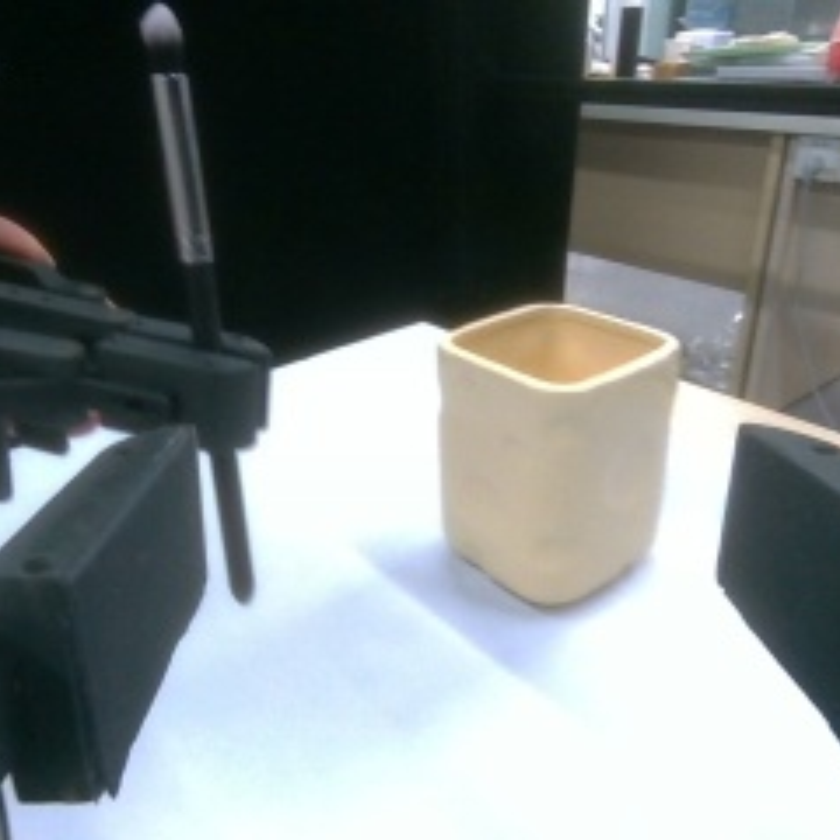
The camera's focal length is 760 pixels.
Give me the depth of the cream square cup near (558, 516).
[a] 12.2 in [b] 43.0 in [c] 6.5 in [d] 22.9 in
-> [a] 12.2 in
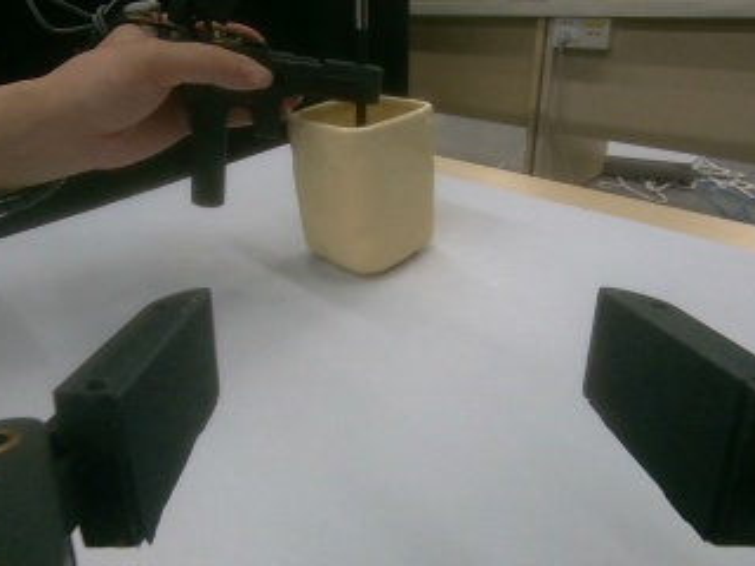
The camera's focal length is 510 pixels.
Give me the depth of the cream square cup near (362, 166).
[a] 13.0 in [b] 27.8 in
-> [a] 13.0 in
